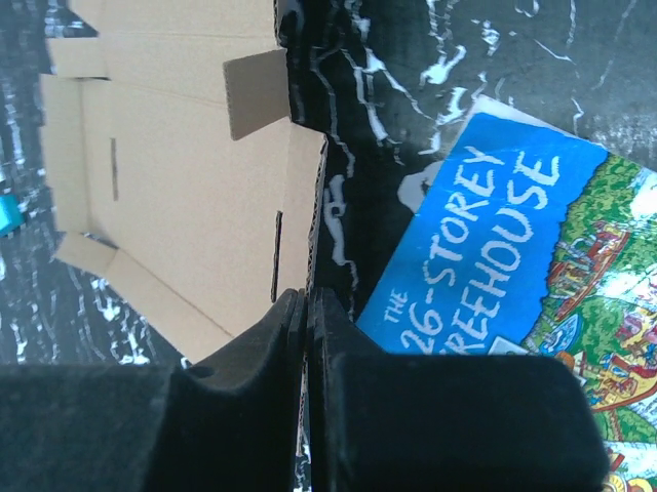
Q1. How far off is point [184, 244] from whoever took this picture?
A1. 25.2 cm.

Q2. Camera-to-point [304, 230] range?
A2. 17.0 cm.

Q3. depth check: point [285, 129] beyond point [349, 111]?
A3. Nope.

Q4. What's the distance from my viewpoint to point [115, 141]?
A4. 27.9 cm.

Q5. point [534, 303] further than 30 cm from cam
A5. Nope.

